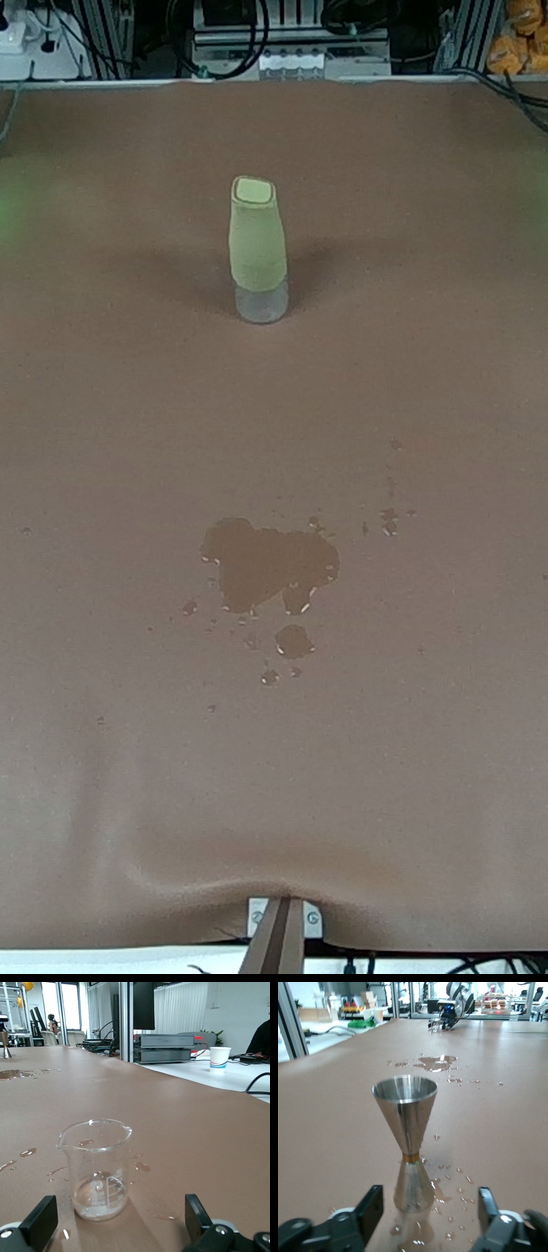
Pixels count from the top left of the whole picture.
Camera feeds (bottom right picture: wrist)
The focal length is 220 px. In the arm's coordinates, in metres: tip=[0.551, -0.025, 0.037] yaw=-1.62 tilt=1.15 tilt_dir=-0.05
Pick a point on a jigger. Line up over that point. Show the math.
Jigger: at (407, 1143)
Spot straight below the gripper: (432, 1234)
Gap right in the image ≈ -0.017 m
Gap up in the image ≈ 0.029 m
Image right, in the arm's axes = (cos(yaw), sin(yaw)) = (cos(-1.62), sin(-1.62)) = (-0.049, -0.999)
Image up, in the arm's axes = (-sin(yaw), cos(yaw)) = (0.999, -0.049)
Move = gap right · image right + gap up · image up = -0.017 · (-0.049, -0.999) + 0.029 · (0.999, -0.049) = (0.030, 0.016) m
Target = tip + move = (0.551, -0.025) + (0.030, 0.016) = (0.581, -0.009) m
Distance to move = √(0.030² + 0.016²) = 0.034 m
Already lined up (within 0.02 m)? 0.034 ≥ 0.02, so no
